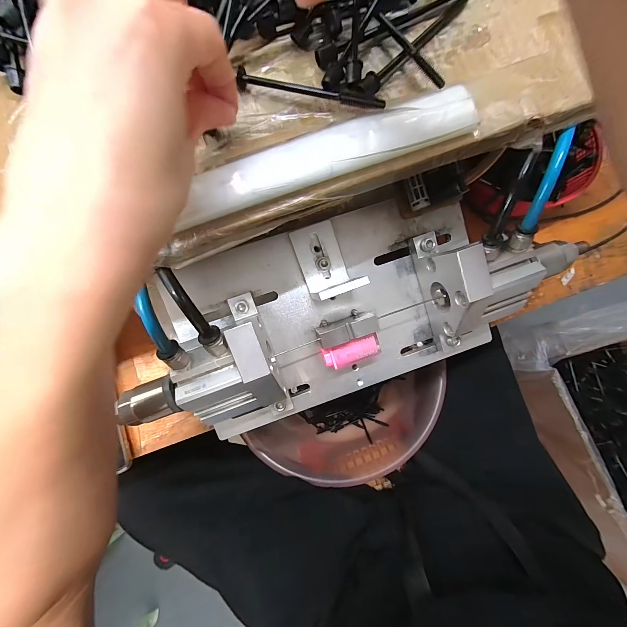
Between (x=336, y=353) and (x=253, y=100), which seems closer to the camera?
(x=253, y=100)

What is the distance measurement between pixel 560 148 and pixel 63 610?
1.297 feet

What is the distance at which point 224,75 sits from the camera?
0.140 metres

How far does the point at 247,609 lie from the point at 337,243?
424mm

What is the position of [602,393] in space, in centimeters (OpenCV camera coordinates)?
(69.0, 19.2, 67.4)

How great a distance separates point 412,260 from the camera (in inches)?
10.35

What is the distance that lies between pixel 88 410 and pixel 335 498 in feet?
1.185

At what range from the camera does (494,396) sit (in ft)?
1.340

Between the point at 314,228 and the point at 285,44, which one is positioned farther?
the point at 314,228

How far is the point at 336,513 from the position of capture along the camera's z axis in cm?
37.5

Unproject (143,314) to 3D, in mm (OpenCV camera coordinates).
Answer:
(-101, 1, 172)

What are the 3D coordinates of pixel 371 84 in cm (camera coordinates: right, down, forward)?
(3.3, -13.2, 16.9)

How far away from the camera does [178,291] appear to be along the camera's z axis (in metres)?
0.175

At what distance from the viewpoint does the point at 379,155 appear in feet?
0.539

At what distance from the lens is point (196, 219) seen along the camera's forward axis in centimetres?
15.7

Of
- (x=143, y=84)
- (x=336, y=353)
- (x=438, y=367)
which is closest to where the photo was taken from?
(x=143, y=84)

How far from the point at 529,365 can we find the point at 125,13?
0.737 m

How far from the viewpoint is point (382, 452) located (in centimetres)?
48.0

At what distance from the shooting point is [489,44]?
18.2 cm

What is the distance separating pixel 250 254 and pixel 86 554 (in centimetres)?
21.9

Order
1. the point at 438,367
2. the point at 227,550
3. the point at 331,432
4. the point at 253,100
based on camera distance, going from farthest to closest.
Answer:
the point at 331,432
the point at 438,367
the point at 227,550
the point at 253,100

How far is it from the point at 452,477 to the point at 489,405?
4.47 inches

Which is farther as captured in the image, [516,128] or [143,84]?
[516,128]
